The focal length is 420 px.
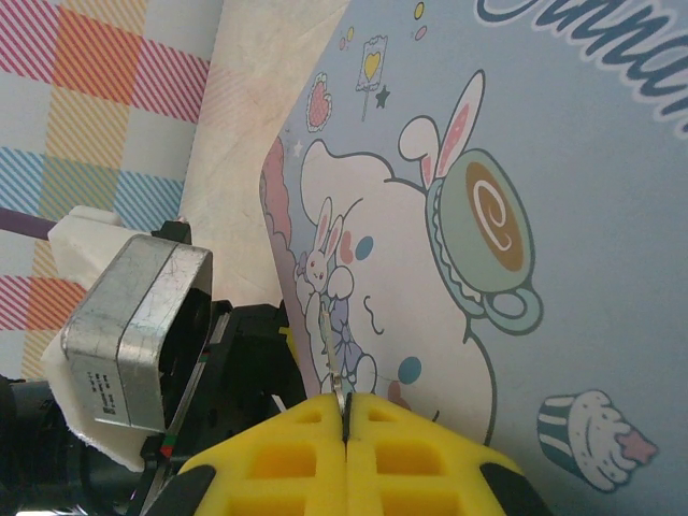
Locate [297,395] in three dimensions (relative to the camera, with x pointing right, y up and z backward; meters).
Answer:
(-0.019, -0.061, -0.189)

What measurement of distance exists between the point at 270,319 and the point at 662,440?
0.470 ft

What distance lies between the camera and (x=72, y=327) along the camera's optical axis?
9.6 cm

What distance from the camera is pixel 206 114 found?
518 mm

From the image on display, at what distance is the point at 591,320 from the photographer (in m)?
0.064

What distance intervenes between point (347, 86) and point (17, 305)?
0.661 metres

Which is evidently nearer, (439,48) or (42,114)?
(439,48)

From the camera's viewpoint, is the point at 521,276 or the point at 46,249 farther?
the point at 46,249

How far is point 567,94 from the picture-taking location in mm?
70

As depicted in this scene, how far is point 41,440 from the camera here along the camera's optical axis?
0.164 m

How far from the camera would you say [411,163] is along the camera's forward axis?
3.95 inches

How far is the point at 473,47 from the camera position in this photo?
0.286ft

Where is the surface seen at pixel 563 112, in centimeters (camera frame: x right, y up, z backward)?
(3.7, 2.5, -7.0)

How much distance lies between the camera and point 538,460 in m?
0.069

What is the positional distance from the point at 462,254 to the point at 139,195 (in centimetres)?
61.8

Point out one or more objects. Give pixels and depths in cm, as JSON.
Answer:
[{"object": "thin silver key", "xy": [328, 339], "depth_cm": 11.5}, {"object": "light-blue cartoon-printed tin", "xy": [517, 194], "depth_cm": 7.6}]

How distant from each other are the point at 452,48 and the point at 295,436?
8.6cm

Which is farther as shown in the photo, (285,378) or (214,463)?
(285,378)
